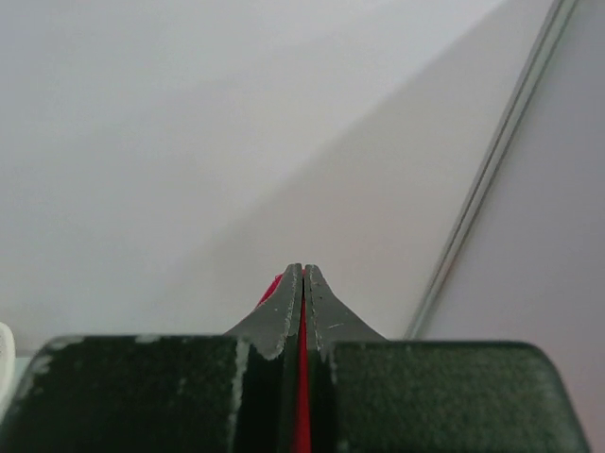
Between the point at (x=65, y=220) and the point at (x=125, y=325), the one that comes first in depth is the point at (x=65, y=220).
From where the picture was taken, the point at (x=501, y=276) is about 29 inches away.
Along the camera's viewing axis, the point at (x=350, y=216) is 29 inches out.
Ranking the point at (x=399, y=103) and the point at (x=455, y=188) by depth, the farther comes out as the point at (x=455, y=188).
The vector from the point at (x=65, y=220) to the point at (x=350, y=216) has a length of 21 inches.
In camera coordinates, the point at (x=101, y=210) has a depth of 26 inches.
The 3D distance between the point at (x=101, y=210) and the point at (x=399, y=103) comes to 22 inches.
